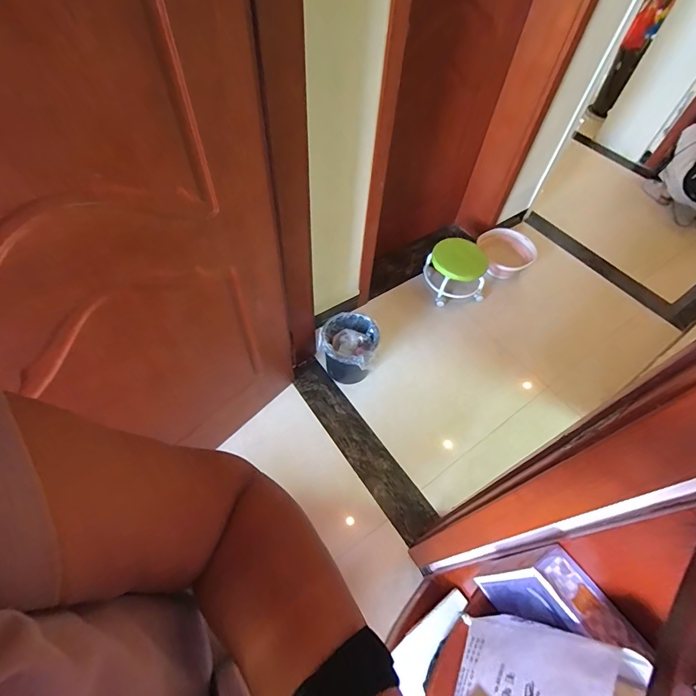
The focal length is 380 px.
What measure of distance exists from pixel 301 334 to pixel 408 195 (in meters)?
0.89

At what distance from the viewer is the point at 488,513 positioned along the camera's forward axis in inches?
24.14

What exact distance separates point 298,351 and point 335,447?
16.27 inches

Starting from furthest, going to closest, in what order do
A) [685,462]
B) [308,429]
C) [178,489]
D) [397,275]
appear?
[397,275] > [308,429] > [685,462] > [178,489]

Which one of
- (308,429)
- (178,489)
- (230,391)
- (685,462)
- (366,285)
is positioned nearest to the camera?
(178,489)

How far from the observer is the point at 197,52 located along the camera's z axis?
1.995 ft

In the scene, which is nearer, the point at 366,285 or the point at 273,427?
the point at 273,427

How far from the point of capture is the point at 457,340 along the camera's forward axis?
1.72 meters

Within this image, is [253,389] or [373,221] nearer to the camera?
[253,389]

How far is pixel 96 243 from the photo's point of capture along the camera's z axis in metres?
0.60

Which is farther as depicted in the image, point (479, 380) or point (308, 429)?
point (479, 380)

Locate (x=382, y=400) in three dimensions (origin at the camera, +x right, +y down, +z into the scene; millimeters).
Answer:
(139, 210, 1513)

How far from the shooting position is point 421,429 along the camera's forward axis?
1.47 metres

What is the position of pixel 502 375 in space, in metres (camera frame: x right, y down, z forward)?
(0.676, 0.119, 1.647)

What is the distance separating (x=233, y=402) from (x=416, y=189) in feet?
4.20

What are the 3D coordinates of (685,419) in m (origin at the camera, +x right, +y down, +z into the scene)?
(0.265, 0.057, 0.296)

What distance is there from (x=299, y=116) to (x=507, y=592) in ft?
3.36

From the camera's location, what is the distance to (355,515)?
1.29 meters

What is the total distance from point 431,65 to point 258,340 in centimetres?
123.9

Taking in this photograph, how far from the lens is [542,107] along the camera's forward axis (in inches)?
60.57

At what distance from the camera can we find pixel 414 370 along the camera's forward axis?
160.0cm

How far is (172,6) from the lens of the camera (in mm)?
529

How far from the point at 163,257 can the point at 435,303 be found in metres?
1.28
